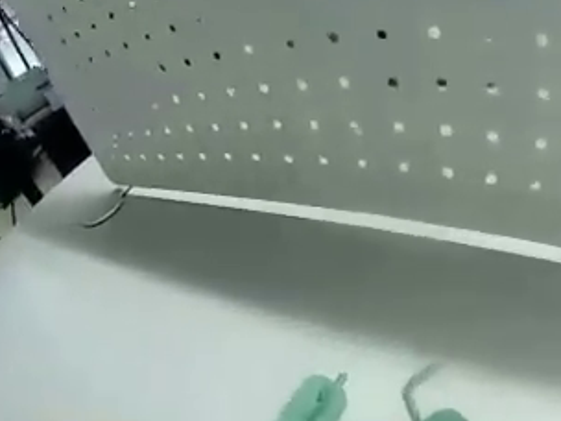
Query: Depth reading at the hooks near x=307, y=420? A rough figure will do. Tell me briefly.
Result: Approximately 6 inches.
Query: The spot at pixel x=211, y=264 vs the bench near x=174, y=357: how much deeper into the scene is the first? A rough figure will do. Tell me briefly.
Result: The spot at pixel x=211, y=264 sits 2 inches further back.
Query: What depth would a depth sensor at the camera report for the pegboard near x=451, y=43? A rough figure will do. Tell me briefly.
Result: It's roughly 6 inches from the lens.
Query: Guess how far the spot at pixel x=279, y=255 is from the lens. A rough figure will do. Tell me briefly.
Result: Its depth is about 10 inches.
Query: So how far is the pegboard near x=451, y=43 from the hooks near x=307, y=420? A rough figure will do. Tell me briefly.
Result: It comes to 7 inches.
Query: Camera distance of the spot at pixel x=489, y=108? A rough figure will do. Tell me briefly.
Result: The spot at pixel x=489, y=108 sits about 7 inches away.
